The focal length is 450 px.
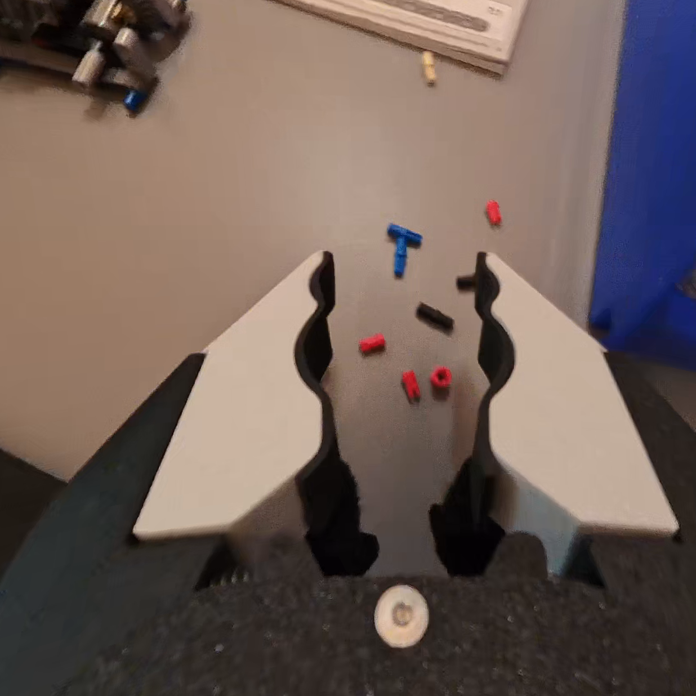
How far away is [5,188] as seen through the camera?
203 mm

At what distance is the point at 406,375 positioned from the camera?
0.174m

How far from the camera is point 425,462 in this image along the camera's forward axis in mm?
170

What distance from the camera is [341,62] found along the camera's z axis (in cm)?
21.7

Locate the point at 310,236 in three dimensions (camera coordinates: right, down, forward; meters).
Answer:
(-0.013, -0.049, 0.194)

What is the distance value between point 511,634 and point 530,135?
0.722 feet

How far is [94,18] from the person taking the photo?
0.645 ft

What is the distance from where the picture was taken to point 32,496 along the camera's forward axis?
0.529 ft

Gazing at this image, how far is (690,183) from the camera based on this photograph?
0.109m

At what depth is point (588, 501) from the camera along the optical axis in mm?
63

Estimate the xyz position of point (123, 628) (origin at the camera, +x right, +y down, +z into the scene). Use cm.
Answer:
(-2.4, 3.1, 6.0)

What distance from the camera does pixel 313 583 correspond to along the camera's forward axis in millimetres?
56

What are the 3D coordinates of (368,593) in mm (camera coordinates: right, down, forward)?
(3, 27, 55)
